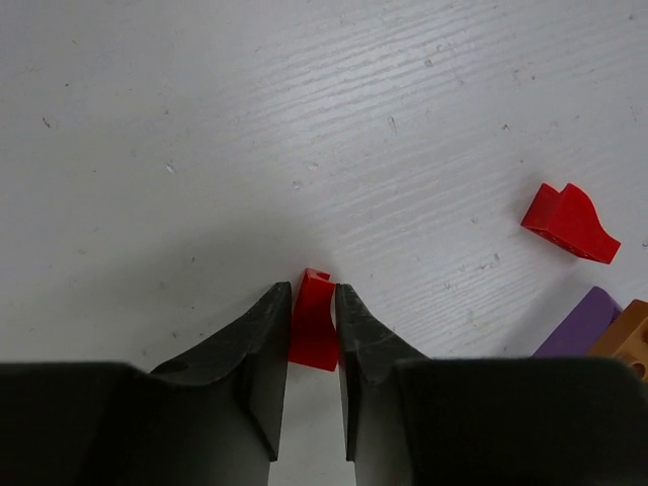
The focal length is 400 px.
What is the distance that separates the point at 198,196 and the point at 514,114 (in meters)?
0.123

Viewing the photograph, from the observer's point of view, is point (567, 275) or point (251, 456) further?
point (567, 275)

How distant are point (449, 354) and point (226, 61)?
14.1cm

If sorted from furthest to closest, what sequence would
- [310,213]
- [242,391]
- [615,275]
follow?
[615,275], [310,213], [242,391]

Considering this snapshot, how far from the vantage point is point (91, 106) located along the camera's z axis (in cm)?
13.3

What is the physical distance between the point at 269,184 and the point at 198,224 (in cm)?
2.9

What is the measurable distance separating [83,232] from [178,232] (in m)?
0.033

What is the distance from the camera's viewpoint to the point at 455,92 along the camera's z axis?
0.483 ft

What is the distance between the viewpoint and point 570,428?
1.19 inches

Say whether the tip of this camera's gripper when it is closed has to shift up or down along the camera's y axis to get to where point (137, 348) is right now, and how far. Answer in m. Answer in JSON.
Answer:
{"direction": "down", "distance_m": 0.021}

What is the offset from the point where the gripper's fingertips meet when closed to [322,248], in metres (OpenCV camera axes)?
(0.004, -0.016, 0.001)

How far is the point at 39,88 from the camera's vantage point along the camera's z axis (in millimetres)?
130

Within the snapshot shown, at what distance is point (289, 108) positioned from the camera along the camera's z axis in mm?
141

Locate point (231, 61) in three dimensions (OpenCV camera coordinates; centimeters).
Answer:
(-3.3, -6.5, 13.6)

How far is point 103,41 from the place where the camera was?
130mm

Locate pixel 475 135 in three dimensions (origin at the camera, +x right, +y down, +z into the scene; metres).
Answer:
(0.057, -0.043, 0.151)

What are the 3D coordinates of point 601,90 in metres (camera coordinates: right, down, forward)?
(0.108, -0.062, 0.154)

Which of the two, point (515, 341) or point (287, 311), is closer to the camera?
point (287, 311)

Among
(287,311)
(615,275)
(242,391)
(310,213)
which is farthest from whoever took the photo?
(615,275)

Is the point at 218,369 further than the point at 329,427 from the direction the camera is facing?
No

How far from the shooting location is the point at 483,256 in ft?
0.522

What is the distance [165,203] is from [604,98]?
0.174 metres

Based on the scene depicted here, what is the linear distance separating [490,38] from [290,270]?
0.114 metres

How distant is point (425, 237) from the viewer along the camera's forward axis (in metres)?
0.155

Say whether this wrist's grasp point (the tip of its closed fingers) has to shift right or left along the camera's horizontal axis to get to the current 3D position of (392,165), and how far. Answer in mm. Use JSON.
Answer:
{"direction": "right", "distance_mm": 30}

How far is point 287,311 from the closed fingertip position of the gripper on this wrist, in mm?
24

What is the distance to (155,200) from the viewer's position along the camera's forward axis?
5.53 inches
